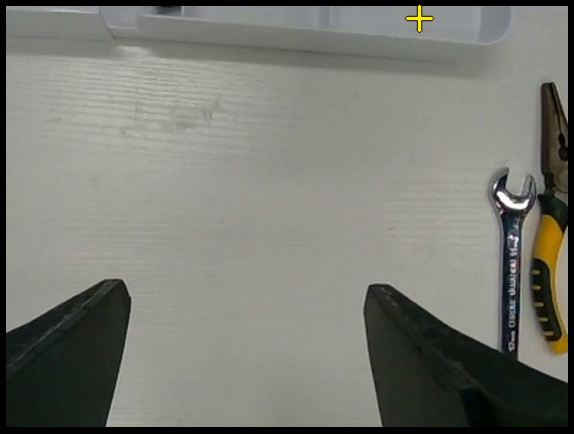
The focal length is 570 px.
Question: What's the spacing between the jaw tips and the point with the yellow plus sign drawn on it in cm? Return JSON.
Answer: {"result_cm": 25.8}

